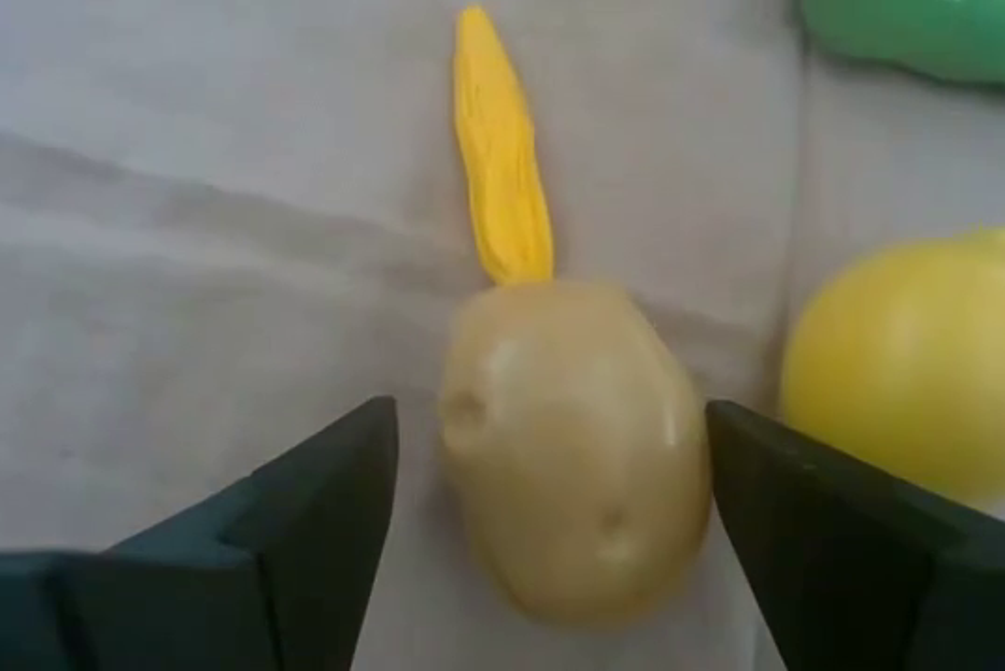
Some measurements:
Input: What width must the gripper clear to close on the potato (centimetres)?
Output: 4.1
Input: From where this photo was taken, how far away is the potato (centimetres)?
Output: 8.8
